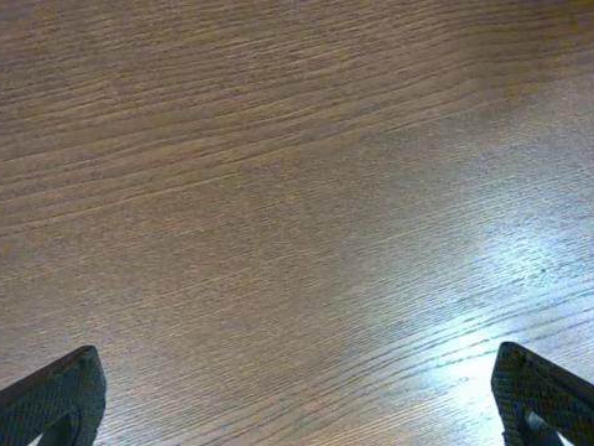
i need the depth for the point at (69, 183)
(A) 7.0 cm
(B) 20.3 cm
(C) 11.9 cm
(B)

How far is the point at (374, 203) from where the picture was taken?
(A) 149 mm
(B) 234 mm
(B)

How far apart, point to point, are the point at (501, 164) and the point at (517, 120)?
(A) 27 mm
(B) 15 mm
(A)

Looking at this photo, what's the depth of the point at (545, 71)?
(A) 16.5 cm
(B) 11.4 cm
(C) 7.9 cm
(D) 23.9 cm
(D)

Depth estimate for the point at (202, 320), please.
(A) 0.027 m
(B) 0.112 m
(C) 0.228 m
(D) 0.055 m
(C)

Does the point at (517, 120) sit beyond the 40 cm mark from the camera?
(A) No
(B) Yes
(A)

